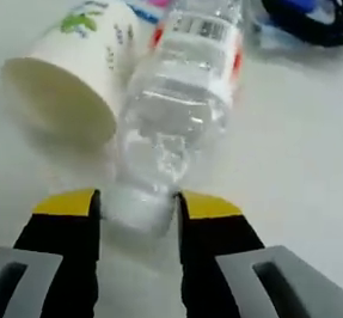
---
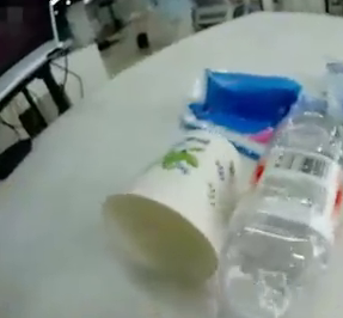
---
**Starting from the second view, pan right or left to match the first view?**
Right

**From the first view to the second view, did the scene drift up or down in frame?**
Down

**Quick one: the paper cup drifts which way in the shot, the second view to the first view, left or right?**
Left

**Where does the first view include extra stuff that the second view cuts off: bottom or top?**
Bottom

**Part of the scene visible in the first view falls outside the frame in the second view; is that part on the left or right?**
Right

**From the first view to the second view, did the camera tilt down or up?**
Up

